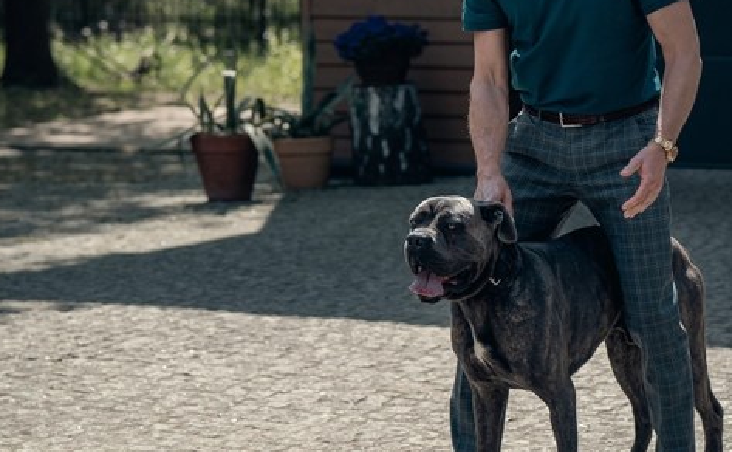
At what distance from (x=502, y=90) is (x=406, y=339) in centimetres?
293

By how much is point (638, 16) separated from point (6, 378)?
3.52 meters

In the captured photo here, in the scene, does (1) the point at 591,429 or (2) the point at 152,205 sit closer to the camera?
(1) the point at 591,429

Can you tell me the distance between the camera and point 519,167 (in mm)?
5580

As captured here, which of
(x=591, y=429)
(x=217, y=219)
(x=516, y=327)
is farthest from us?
(x=217, y=219)

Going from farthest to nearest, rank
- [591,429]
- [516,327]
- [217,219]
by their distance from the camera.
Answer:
[217,219]
[591,429]
[516,327]

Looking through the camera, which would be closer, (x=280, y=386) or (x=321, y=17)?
(x=280, y=386)

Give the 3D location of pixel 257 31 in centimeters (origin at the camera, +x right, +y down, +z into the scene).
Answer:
(-135, -242, 2419)

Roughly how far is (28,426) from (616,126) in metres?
2.71

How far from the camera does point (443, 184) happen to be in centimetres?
1308

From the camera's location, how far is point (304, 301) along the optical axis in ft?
30.3

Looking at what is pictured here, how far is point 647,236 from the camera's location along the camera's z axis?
540cm

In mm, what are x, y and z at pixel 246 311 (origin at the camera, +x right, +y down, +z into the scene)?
(-549, 396, 8998)

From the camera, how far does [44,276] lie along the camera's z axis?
10137 millimetres

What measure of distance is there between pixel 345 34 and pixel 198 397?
6041mm

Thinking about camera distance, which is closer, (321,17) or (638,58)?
(638,58)

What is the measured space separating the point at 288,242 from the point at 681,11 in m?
5.98

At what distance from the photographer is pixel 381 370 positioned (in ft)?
25.3

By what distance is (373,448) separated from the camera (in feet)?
21.5

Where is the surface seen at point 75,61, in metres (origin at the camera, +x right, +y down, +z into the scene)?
(-3.53, -2.00, 23.62)

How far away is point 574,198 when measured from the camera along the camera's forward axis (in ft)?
18.3

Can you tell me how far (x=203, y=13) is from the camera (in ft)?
86.2

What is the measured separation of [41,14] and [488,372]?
16310mm
